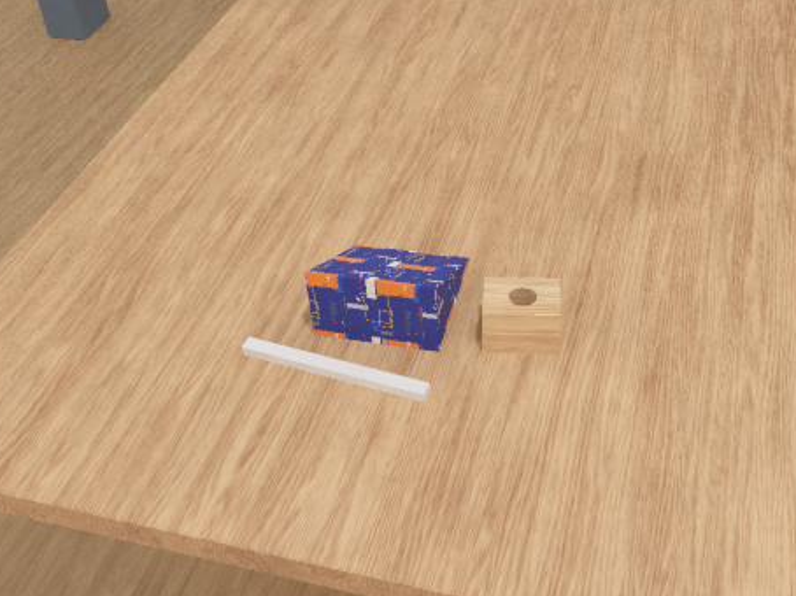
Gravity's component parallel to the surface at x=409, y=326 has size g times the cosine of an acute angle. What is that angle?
0 deg
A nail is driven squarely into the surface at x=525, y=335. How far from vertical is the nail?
90 deg
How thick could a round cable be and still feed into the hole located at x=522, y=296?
0.024 m
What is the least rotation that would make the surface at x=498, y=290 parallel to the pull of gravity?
89 deg
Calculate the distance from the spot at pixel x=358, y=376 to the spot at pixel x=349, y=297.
0.068 m
